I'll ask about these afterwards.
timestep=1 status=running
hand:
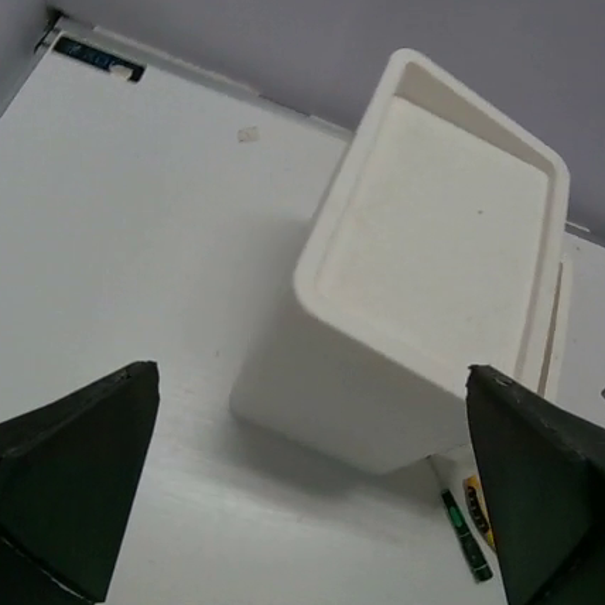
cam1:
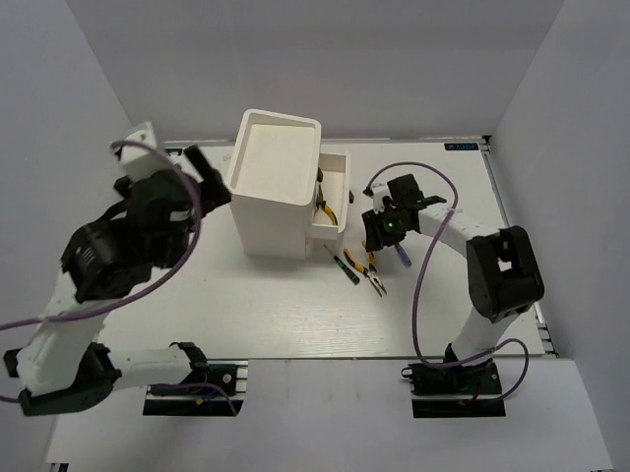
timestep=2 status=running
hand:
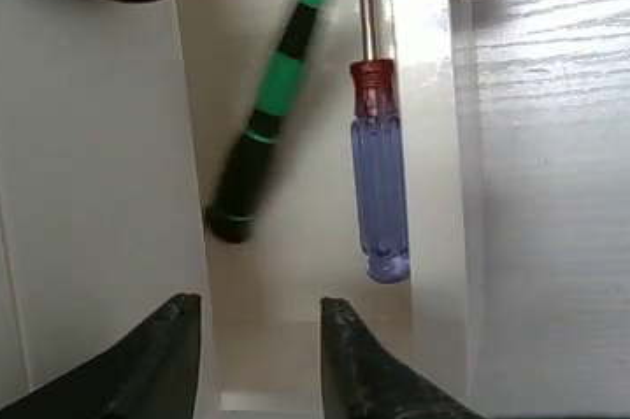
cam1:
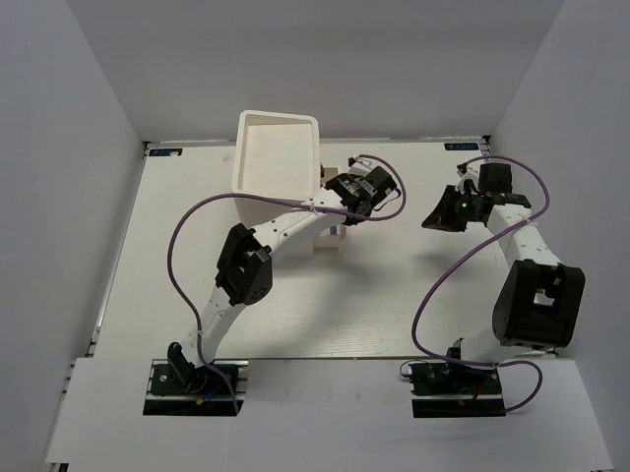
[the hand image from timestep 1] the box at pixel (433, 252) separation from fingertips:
12 in.
